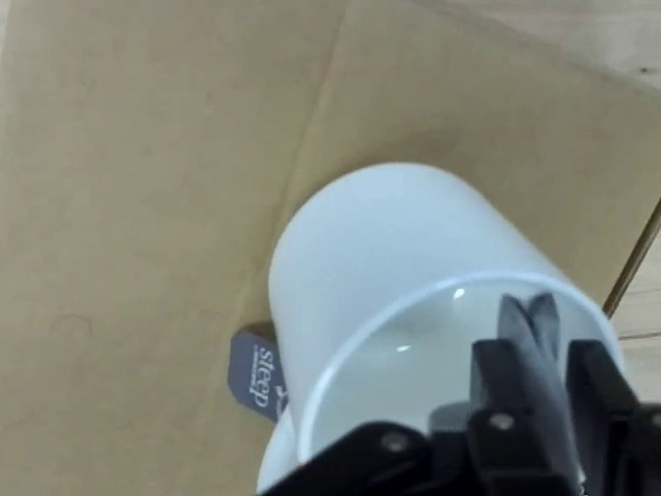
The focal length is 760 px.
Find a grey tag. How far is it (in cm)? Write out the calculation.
Location: (254, 373)
Endpoints: (245, 326), (262, 416)
Apparent size = sqrt((262 - 245)**2 + (416 - 326)**2) = 92 px
Actual size ~ 3.1 cm
Depth = focal length * actual size / apparent size = 760 * 3.1 / 92 = 25.6 cm
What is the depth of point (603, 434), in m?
0.143
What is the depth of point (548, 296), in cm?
17.6
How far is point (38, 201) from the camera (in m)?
0.213
